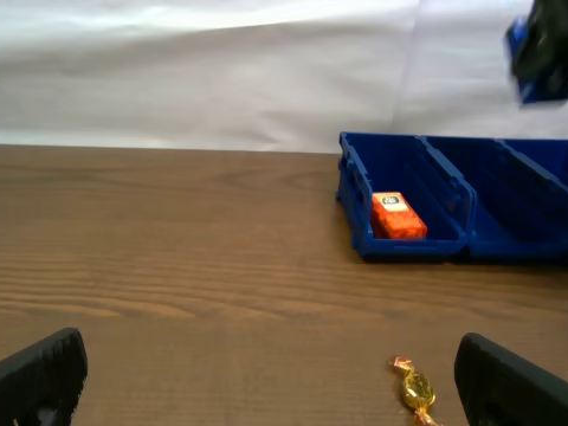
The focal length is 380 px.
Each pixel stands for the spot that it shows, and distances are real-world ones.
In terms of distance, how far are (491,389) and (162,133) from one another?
57.2cm

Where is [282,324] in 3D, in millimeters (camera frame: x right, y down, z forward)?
(-2, 91, 314)

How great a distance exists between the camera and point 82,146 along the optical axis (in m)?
0.583

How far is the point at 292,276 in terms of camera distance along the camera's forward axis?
36.5 centimetres

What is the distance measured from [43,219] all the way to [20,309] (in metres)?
0.141

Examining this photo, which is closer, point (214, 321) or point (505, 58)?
point (214, 321)

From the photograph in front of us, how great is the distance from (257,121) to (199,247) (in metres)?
0.257

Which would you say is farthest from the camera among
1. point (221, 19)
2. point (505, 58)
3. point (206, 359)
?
point (505, 58)

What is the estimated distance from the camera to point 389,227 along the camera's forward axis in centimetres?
37.4

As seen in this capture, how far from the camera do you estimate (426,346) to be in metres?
0.307

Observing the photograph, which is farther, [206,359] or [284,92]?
[284,92]

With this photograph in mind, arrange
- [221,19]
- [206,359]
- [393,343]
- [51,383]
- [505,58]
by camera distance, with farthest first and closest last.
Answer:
[505,58]
[221,19]
[393,343]
[206,359]
[51,383]

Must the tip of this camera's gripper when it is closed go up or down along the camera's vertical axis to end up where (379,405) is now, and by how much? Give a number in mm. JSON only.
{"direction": "down", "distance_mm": 94}

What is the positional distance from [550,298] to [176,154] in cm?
49.1

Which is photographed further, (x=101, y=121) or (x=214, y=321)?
(x=101, y=121)

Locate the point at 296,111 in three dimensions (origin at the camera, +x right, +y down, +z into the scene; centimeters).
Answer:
(1.7, -14.9, 56.9)

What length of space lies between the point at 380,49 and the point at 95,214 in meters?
0.425

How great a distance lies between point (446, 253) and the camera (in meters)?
0.381

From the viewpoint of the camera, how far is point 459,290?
366 millimetres

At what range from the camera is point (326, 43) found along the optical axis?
0.521 m

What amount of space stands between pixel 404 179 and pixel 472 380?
1.393ft

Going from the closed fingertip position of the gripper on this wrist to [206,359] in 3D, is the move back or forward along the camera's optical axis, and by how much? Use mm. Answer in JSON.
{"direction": "forward", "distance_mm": 184}

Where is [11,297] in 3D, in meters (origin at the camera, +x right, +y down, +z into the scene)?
(-0.234, 0.072, 0.313)

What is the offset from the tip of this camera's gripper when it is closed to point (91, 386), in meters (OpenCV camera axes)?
(-0.127, 0.083, 0.157)

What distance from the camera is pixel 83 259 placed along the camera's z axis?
361mm

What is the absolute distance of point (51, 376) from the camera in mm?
83

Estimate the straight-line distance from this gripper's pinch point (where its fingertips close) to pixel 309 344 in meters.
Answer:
0.214
